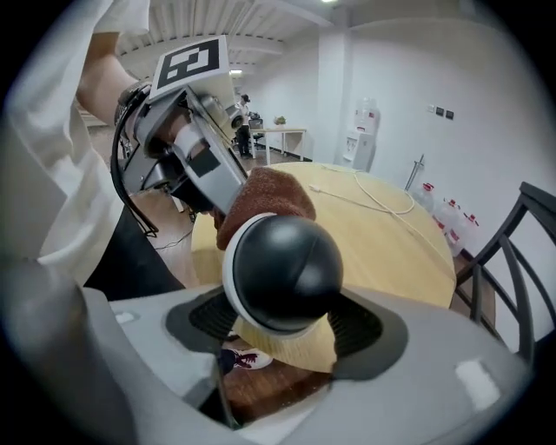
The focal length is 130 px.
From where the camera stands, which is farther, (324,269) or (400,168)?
(400,168)

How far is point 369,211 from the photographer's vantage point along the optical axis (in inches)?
9.61

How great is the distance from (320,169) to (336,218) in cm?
27.5

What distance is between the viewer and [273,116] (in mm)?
2772

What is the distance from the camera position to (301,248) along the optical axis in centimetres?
7.7

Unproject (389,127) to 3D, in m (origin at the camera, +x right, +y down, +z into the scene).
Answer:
(1.222, -1.049, 1.058)

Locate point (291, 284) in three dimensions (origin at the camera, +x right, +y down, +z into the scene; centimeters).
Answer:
(0.5, 3.8, 7.1)

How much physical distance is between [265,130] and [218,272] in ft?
8.204

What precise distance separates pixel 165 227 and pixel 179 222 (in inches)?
7.82

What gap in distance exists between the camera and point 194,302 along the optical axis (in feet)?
0.202

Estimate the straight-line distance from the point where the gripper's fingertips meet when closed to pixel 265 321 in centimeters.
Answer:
3.6

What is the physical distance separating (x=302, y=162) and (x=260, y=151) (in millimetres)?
3601

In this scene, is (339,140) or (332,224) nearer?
(332,224)

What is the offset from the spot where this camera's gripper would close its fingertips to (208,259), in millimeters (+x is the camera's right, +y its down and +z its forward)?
(-93, 2, 54)

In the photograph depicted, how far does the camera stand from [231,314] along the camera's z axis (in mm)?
93

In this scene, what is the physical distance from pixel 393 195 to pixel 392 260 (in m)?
0.245

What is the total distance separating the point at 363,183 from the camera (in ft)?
1.153

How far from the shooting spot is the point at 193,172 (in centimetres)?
7.9

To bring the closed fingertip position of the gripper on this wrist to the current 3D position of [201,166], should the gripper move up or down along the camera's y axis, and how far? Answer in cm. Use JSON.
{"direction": "up", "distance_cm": 9.0}

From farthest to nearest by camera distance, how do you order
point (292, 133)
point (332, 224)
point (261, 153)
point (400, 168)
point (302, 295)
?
point (261, 153), point (292, 133), point (400, 168), point (332, 224), point (302, 295)

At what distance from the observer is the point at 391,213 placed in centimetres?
23.9

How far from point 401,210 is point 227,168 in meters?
0.362

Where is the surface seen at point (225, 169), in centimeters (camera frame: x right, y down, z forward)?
(-3.9, -3.5, 8.3)

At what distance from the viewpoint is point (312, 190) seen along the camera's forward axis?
12.13 inches

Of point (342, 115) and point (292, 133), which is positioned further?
point (292, 133)

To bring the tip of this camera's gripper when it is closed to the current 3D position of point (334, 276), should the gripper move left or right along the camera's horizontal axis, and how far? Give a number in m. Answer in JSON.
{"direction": "right", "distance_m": 0.042}

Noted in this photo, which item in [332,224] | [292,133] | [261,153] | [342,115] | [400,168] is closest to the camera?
[332,224]
